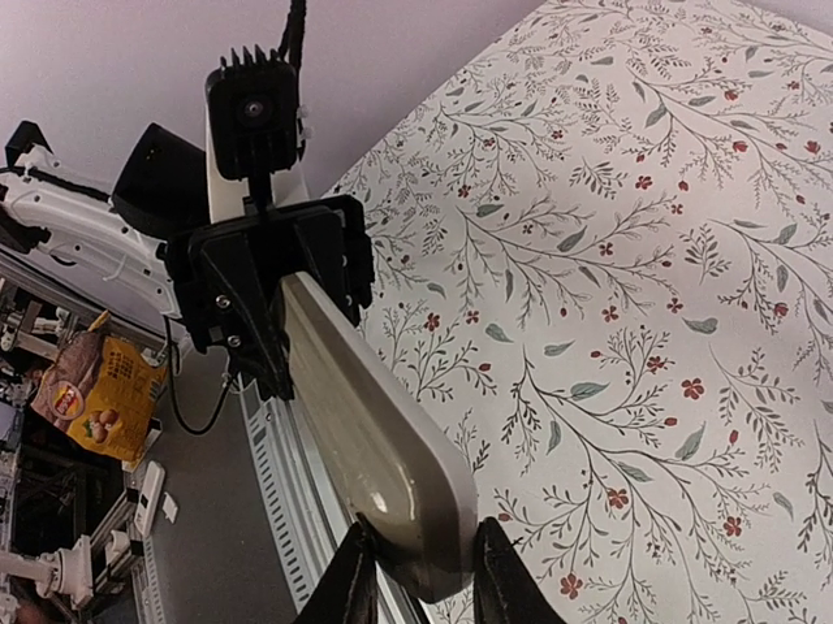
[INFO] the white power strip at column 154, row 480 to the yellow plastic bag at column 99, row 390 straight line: 7.0 in
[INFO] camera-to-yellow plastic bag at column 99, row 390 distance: 23.2 in
